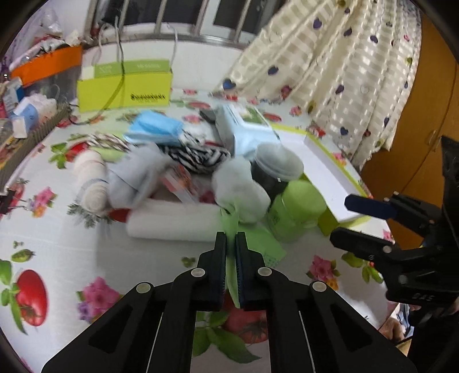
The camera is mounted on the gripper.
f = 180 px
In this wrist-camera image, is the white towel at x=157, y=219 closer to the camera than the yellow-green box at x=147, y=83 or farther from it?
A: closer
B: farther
A
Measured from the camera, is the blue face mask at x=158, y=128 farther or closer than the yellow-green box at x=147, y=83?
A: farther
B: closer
B
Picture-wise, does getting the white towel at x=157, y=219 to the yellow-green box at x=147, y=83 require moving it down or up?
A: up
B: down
A
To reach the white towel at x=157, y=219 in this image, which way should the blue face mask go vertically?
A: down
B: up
A
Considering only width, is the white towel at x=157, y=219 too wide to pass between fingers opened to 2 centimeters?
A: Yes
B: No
A
